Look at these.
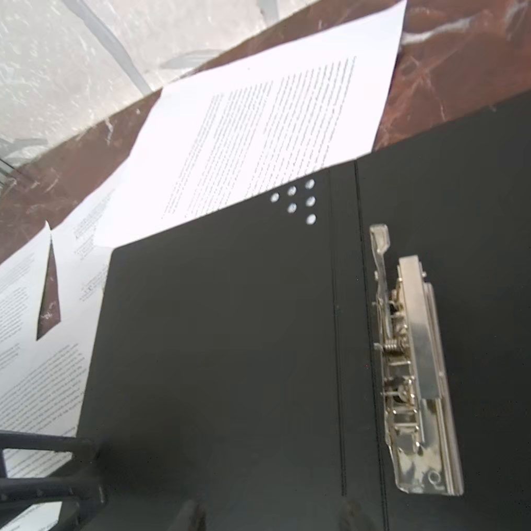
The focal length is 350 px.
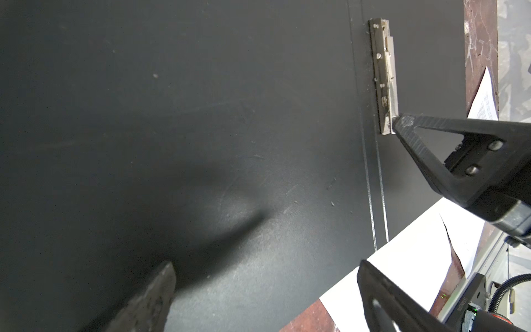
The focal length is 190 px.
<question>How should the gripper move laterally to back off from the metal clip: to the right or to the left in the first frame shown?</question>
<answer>Left.</answer>
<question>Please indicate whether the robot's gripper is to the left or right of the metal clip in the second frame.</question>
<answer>Left.</answer>
